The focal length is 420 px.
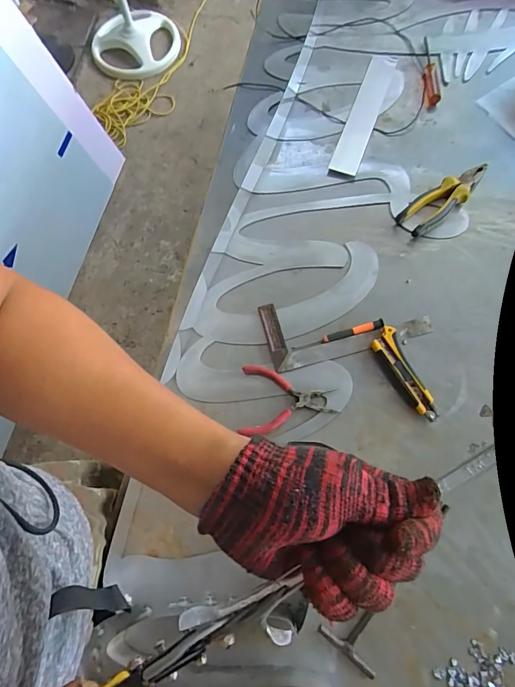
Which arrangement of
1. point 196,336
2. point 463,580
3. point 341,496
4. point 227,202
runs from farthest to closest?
point 227,202
point 196,336
point 463,580
point 341,496

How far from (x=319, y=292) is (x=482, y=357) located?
0.270m

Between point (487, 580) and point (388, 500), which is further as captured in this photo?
point (487, 580)

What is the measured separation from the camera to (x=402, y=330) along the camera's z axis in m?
0.650

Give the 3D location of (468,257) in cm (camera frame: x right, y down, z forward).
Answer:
(35.4, -14.5, 69.9)

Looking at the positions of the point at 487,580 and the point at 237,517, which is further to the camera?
the point at 487,580

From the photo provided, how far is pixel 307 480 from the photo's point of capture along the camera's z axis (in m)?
0.238

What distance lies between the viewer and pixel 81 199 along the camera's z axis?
61.31 inches

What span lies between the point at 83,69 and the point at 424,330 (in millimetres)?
2051

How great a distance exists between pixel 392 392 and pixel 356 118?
21.80 inches

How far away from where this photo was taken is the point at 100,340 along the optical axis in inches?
12.22

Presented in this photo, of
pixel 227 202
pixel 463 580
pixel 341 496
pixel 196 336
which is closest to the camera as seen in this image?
pixel 341 496

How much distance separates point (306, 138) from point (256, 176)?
13.4 centimetres

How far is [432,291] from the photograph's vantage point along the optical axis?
0.674 metres

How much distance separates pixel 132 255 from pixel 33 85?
605 mm

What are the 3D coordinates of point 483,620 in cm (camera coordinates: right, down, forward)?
(28.3, 34.7, 52.2)

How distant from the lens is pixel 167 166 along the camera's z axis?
1.775m

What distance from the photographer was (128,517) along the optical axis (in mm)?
584

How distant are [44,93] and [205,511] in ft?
5.185

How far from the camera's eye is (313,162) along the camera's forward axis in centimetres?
78.5

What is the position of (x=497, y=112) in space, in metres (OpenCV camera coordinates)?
(0.470, -0.451, 0.814)

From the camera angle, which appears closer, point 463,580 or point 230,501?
point 230,501

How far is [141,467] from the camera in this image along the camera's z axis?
0.276m
